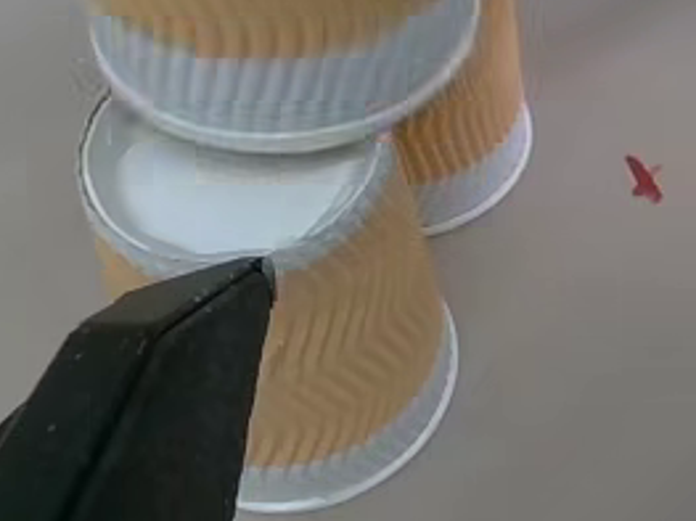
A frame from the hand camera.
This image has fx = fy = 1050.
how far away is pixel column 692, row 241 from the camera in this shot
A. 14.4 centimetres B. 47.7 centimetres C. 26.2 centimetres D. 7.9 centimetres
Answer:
C.
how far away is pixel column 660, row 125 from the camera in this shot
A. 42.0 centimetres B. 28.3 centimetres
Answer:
B.
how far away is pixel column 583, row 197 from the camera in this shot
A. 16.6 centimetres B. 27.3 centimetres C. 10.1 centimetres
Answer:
B.
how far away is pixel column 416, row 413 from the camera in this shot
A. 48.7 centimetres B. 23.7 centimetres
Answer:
B.
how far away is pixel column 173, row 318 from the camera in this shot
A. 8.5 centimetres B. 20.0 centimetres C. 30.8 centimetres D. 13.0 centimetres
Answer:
A.
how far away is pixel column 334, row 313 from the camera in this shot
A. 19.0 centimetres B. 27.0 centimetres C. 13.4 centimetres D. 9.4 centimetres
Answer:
A.
